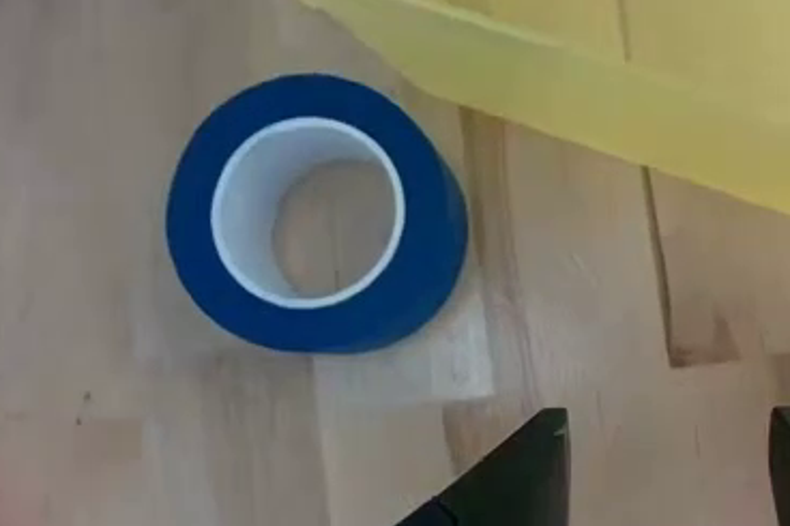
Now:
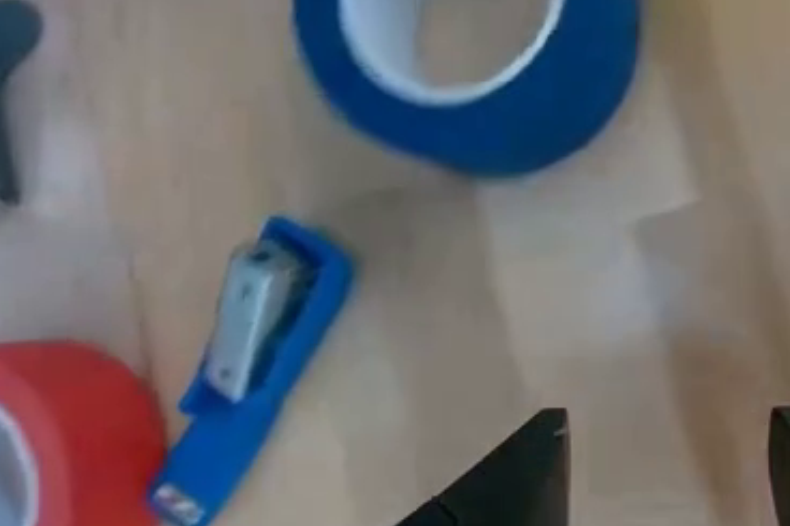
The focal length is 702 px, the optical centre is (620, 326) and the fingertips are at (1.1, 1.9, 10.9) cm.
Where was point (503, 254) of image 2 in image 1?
[329, 419]
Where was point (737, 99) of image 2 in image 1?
[533, 313]
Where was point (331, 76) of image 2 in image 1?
[198, 277]
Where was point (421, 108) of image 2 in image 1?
[287, 309]
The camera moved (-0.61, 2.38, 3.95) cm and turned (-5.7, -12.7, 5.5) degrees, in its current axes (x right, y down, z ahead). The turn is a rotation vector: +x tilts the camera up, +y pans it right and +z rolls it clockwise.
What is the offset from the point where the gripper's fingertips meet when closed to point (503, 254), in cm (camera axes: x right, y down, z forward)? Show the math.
In image 1: (329, 419)
Lens distortion: small
Corrected for the turn = (329, 419) rotated by (5.7, 12.7, -5.5) degrees = (506, 363)
Disparity in y = 363 - 254 = 109 px
Pixels from centre = 363 - 326 = 37 px
Depth = (focal length * move down - pixels from centre * move ahead) / disparity = (702 * 2.38 - 37 * 3.95) / 109 = (1670.76 - 146.15) / 109 = 1524.61 / 109 = 14.0 cm
Right of the camera = (x - centre x) * depth / focal length = (503 - 620) * 14.0 / 702 = -2.3 cm
Down from the camera = (y - centre y) * depth / focal length = (254 - 326) * 14.0 / 702 = -1.4 cm
From the fingertips = (right, down, depth) - fingertips = (-2.3, -1.4, 14.0) - (1.1, 1.9, 10.9) = (-3.4, -3.3, 3.1) cm
Between the fingers? no
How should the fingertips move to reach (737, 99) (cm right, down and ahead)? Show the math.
In image 1: (533, 313)
Lens distortion: small
Corrected for the turn = (533, 313) rotated by (5.7, 12.7, -5.5) degrees = (685, 244)
Disparity in y = 244 - 99 = 145 px
Pixels from centre = 244 - 326 = -82 px
Depth = (focal length * move down - pixels from centre * move ahead) / disparity = (702 * 2.38 - (-82) * 3.95) / 145 = (1670.76 - (-323.9)) / 145 = 1994.66 / 145 = 13.8 cm
Right of the camera = (x - centre x) * depth / focal length = (737 - 620) * 13.8 / 702 = 2.3 cm
Down from the camera = (y - centre y) * depth / focal length = (99 - 326) * 13.8 / 702 = -4.5 cm
From the fingertips = (right, down, depth) - fingertips = (2.3, -4.5, 13.8) - (1.1, 1.9, 10.9) = (1.2, -6.4, 2.9) cm
Between the fingers? no
